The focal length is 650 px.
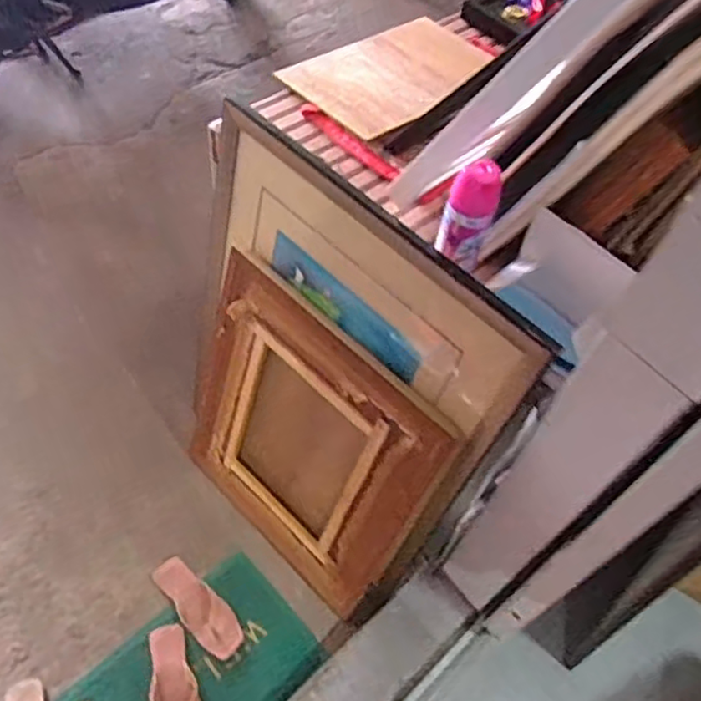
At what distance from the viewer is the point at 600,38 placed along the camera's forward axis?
74.0 centimetres

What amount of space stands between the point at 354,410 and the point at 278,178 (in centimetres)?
41.4

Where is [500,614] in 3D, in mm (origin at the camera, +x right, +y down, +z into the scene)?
(297, 520, 1286)

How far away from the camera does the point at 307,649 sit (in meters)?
1.40

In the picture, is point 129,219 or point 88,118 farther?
point 88,118

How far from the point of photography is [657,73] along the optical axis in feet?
2.35

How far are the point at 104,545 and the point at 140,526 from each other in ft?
0.28

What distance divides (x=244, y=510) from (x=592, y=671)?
2.762 ft

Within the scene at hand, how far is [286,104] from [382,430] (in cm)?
65.3

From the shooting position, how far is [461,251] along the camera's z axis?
3.067ft

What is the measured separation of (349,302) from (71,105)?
1826 mm

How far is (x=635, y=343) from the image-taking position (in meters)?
0.72

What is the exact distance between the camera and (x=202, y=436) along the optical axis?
5.023 ft

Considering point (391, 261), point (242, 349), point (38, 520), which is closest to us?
point (391, 261)

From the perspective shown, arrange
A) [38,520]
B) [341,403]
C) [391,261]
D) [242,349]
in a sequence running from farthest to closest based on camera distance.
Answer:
[38,520] → [242,349] → [341,403] → [391,261]

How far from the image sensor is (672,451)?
785 mm

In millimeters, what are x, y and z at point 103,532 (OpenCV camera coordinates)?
(-552, 407, 1455)

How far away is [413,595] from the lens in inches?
55.44

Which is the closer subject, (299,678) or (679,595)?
(299,678)

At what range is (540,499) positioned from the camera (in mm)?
1066

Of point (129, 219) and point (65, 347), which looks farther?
point (129, 219)

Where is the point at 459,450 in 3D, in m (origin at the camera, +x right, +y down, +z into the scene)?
(0.175, 0.161, 1.051)

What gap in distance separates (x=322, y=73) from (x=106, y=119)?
1.45 meters
